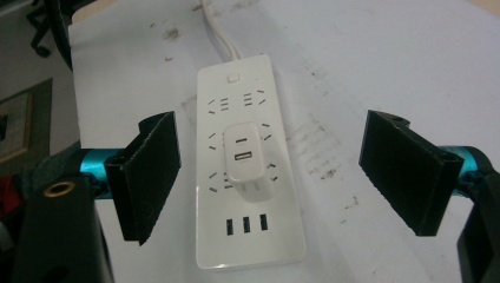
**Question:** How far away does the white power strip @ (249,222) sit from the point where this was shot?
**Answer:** Roughly 8.0 inches from the viewpoint.

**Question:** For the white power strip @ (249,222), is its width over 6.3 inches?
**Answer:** no

